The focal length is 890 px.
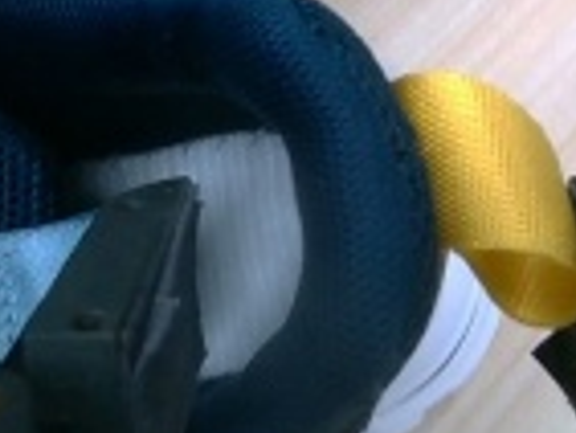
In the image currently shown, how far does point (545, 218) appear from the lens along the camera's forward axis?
0.300 feet

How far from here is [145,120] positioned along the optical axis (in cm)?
12.3

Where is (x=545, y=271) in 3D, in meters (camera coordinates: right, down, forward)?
(0.026, 0.006, 0.091)

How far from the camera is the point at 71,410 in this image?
0.071 metres

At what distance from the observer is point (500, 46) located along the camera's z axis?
0.199 meters

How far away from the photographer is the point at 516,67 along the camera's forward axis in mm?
199

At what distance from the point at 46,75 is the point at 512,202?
7.1 cm

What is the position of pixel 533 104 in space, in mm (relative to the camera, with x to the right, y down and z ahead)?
(55, -25, 198)

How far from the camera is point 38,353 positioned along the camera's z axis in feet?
0.234

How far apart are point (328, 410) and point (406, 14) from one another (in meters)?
0.126

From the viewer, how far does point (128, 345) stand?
72 millimetres

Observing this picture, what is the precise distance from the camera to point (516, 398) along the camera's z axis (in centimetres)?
18.8

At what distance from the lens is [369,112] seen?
90 mm

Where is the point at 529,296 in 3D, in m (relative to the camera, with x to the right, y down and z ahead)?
(0.025, 0.008, 0.093)
